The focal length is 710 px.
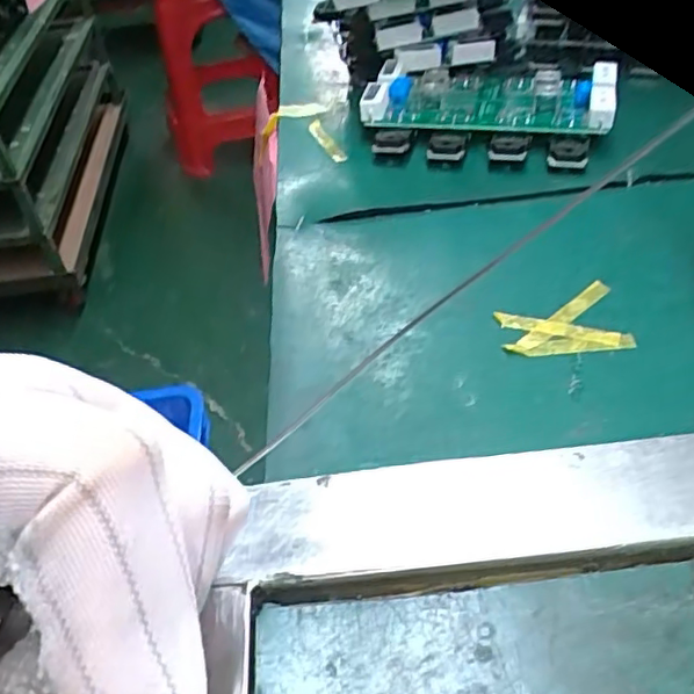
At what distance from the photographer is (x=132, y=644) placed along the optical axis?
0.098 meters

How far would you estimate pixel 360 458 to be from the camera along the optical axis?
0.194 m

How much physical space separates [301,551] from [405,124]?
0.210 meters

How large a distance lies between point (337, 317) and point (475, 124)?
129mm

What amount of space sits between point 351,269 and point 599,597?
0.138 metres

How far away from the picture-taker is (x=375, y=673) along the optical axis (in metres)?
0.157

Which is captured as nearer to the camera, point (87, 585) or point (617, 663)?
point (87, 585)

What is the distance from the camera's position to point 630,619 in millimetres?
160

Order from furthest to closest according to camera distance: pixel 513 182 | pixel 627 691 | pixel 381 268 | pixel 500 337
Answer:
pixel 513 182, pixel 381 268, pixel 500 337, pixel 627 691

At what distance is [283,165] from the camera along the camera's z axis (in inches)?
12.53

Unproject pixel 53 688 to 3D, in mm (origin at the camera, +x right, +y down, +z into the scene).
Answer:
(-40, 46, 96)

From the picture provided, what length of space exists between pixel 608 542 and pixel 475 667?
45 mm

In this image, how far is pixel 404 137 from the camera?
31.4 centimetres

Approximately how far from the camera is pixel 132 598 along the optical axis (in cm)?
9.9

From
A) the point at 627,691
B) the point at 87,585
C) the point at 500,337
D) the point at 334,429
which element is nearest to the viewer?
the point at 87,585

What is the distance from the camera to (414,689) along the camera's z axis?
6.08 inches

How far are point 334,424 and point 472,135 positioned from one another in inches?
6.48

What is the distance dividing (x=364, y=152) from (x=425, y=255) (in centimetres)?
8.4

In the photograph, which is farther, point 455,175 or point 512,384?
point 455,175

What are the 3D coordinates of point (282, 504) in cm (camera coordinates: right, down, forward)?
(-1.7, 4.1, 18.5)

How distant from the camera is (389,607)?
0.550 feet

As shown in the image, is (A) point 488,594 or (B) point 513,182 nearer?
(A) point 488,594

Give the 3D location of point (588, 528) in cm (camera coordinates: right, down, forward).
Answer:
(5.9, 4.5, 17.4)
